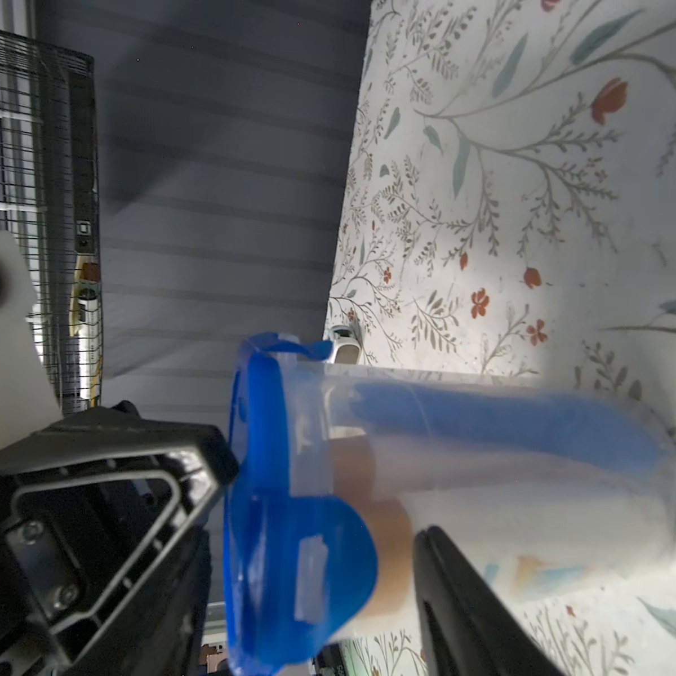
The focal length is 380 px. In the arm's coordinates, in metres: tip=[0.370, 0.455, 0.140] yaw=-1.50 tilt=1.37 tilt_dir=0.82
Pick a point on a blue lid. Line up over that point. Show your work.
Blue lid: at (302, 561)
Spot straight below the gripper: (541, 538)
Error right in the image ~ 0.017 m, ignoring height (the point only appears left of the landing spot because of the viewpoint)
Error up in the image ~ 0.001 m
Image right, in the arm's axes = (cos(yaw), sin(yaw)) = (cos(-1.50), sin(-1.50)) = (0.071, -0.997)
Image up, in the arm's axes = (-sin(yaw), cos(yaw)) = (0.997, 0.071)
Move = error right * image right + error up * image up = 0.017 * (0.071, -0.997) + 0.001 * (0.997, 0.071) = (0.002, -0.017) m
New position = tip + move = (0.370, 0.455) + (0.002, -0.017) = (0.372, 0.438) m
Length of the move = sqrt(0.002**2 + (-0.017)**2) = 0.017 m
Lined up before the move (within 0.02 m)? 0.017 < 0.02, so yes
